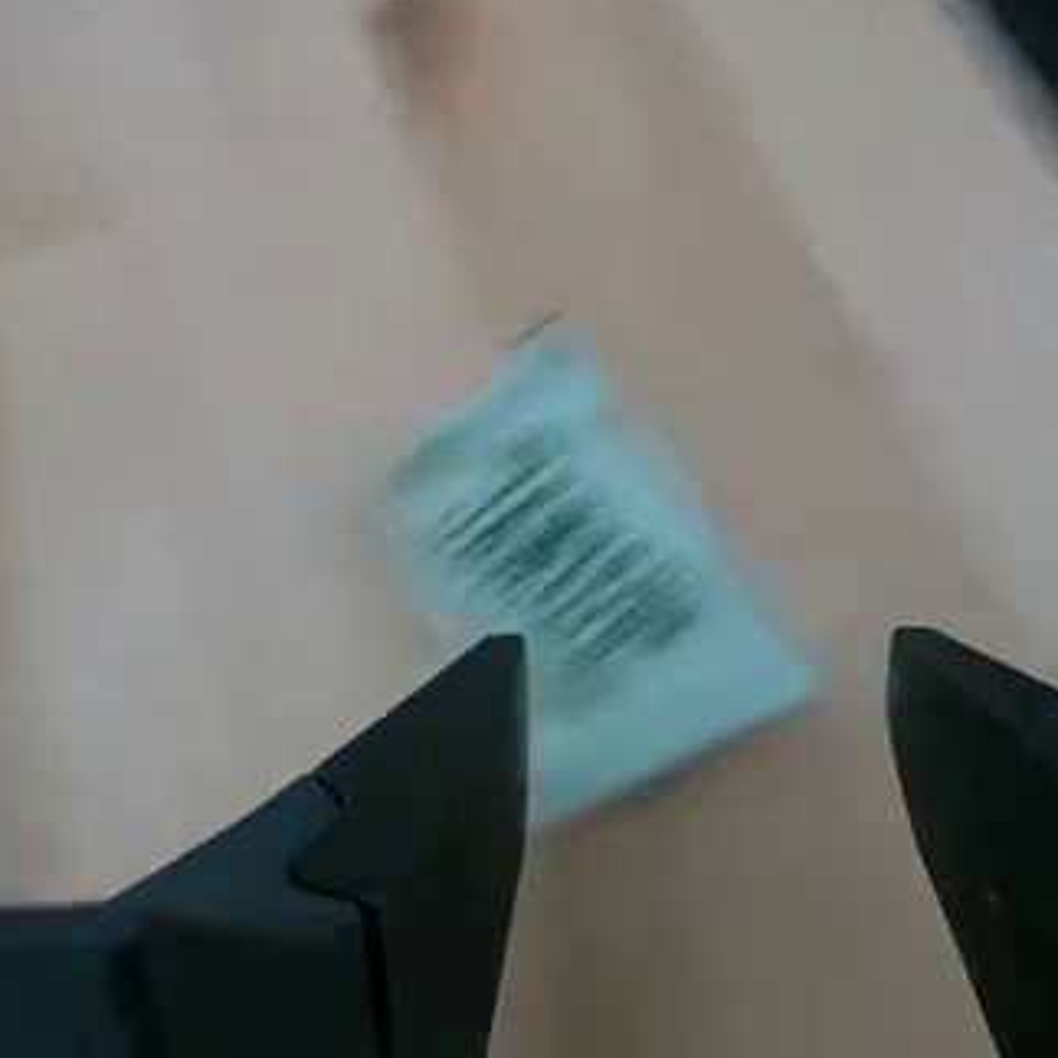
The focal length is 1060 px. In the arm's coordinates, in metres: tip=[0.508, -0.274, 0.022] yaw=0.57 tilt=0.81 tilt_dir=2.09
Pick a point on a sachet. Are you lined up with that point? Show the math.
Sachet: pixel (591, 574)
Going straight down, the gripper lands at: (695, 681)
Error right in the image ~ -0.012 m
Error up in the image ~ 0.013 m
Image right, in the arm's axes = (cos(yaw), sin(yaw)) = (cos(0.57), sin(0.57)) = (0.842, 0.540)
Image up, in the arm's axes = (-sin(yaw), cos(yaw)) = (-0.540, 0.842)
Move = error right * image right + error up * image up = -0.012 * (0.842, 0.540) + 0.013 * (-0.540, 0.842) = (-0.017, 0.004) m
Goal = tip + move = (0.508, -0.274) + (-0.017, 0.004) = (0.491, -0.270) m
Distance to move = sqrt((-0.017)**2 + 0.004**2) = 0.017 m
Lined up (within 0.02 m)? 0.017 < 0.02, so yes
